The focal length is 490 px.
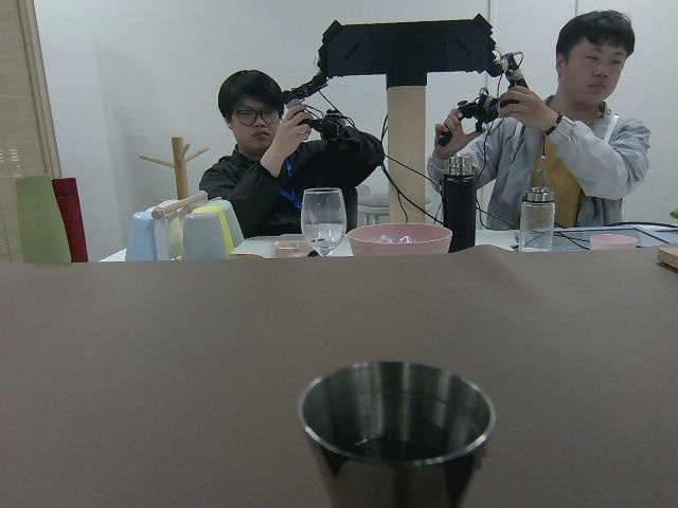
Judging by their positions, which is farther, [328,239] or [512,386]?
[328,239]

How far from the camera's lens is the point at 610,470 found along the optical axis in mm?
267

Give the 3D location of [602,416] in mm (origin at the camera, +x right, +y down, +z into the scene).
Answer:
(169, 103, 316)

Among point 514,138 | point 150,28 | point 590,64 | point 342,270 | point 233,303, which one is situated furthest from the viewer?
point 150,28

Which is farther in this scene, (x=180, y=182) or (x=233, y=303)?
(x=180, y=182)

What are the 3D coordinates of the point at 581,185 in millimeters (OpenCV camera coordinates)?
(673, -198, 1372)

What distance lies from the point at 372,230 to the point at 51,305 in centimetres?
60.4

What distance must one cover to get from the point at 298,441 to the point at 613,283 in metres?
0.449

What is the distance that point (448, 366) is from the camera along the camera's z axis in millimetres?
389

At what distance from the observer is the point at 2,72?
1594mm

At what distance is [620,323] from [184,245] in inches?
25.09

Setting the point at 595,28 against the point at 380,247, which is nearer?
the point at 380,247

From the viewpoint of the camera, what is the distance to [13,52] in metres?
1.635

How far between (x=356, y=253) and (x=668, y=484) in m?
0.676

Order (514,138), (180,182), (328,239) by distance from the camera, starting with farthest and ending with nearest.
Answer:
(514,138) → (180,182) → (328,239)

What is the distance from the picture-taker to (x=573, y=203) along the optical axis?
1452 mm

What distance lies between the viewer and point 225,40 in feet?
8.016

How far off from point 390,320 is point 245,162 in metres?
1.183

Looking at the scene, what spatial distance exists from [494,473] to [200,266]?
0.547 m

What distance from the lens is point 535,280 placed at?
0.595 m

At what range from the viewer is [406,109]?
1.262 metres

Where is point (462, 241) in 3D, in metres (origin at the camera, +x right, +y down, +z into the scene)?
(0.267, -0.033, 1.072)

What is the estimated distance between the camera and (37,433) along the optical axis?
1.055 feet
